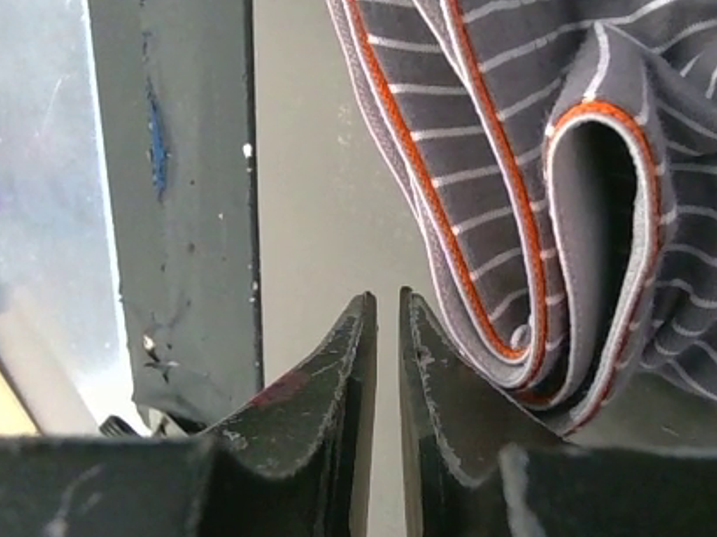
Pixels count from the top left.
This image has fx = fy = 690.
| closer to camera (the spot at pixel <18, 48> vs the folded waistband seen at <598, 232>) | the folded waistband seen at <598, 232> |
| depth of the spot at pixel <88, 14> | 28 cm |
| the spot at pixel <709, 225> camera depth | 10 cm |
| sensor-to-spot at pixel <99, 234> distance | 34 cm |
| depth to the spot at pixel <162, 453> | 4 cm |
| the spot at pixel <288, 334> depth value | 23 cm |
